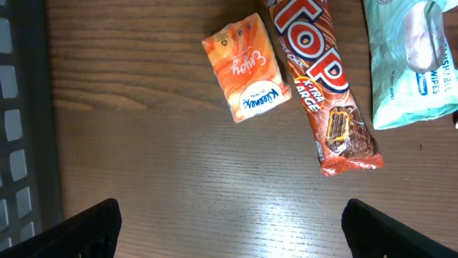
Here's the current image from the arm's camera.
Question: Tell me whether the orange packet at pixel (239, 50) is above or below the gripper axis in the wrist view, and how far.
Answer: It's 4.7 cm up.

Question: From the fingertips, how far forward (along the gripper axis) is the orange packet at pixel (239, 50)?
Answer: Close to 12.1 cm.

